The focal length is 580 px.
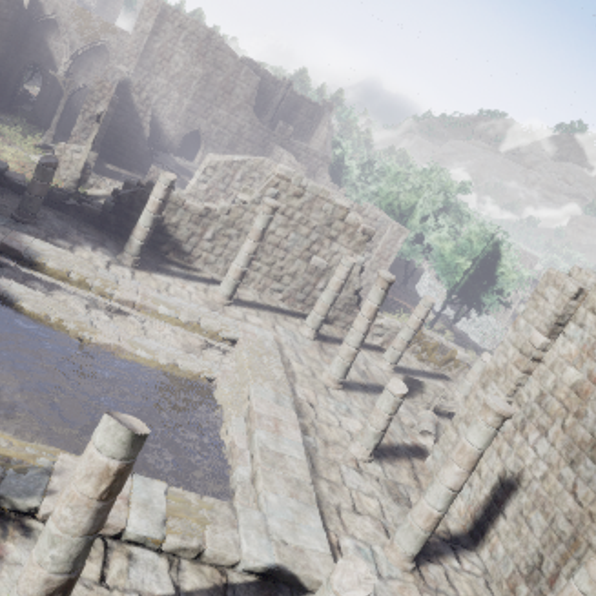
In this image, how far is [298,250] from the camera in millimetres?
23085

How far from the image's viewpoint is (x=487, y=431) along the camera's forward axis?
11.2 m

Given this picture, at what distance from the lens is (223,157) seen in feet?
109

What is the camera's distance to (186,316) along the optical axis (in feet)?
56.7

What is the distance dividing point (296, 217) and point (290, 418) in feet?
33.1

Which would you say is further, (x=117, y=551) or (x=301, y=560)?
(x=301, y=560)

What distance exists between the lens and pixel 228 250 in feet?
74.1

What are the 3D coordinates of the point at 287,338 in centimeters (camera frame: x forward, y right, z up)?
(2040, -37, -136)

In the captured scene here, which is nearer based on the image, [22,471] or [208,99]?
[22,471]

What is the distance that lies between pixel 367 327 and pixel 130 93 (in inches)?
1177

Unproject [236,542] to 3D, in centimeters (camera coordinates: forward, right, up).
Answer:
(980, -102, -401)

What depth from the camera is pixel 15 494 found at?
8.40m

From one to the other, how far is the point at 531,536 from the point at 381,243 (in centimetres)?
2506

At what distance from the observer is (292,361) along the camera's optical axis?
736 inches

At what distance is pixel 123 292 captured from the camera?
16594 millimetres

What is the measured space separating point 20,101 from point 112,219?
41.8 m

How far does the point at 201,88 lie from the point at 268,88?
11.9 meters

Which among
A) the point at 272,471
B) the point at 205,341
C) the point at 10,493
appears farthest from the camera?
the point at 205,341

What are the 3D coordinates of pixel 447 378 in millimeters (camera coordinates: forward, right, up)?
(26148, 6686, -3531)

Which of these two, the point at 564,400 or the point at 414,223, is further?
the point at 414,223

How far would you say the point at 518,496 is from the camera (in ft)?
44.8

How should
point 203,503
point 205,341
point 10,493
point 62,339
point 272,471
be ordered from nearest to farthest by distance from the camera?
point 10,493, point 203,503, point 272,471, point 62,339, point 205,341

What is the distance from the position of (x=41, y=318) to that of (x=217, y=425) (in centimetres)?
507
